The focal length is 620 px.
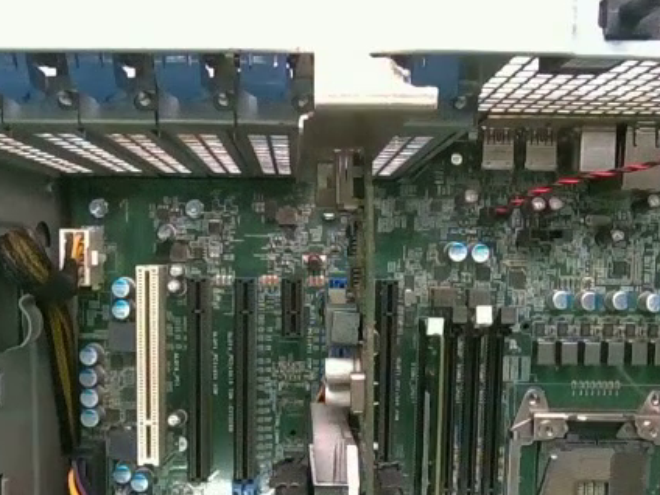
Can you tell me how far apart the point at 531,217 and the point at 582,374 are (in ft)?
0.243

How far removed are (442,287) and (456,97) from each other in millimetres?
120

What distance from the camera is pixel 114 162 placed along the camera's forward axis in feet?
0.732

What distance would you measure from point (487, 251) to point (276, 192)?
0.094 meters

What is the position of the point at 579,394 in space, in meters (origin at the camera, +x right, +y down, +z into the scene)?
(0.112, 0.066, 0.273)

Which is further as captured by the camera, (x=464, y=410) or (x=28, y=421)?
(x=464, y=410)

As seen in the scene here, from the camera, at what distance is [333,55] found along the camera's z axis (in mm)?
120

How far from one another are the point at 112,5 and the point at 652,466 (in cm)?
28.4

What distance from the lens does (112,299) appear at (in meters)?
0.259

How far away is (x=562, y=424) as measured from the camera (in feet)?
0.884

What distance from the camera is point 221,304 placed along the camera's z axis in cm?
26.6

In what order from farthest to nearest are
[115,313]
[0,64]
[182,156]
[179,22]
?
[115,313], [182,156], [0,64], [179,22]

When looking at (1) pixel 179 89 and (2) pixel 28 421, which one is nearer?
(1) pixel 179 89

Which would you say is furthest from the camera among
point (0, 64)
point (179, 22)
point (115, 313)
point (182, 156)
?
point (115, 313)

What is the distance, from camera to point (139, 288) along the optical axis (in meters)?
0.250

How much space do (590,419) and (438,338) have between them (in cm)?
7.9

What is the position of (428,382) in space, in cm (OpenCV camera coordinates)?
(4.3, 5.9, 26.7)

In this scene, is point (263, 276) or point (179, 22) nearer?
point (179, 22)

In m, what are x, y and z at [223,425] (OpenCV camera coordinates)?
(-0.047, 0.079, 0.264)

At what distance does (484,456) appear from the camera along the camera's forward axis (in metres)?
0.268

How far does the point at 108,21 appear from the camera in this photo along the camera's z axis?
11.8cm

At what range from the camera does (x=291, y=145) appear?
192mm

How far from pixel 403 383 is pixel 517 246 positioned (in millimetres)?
78
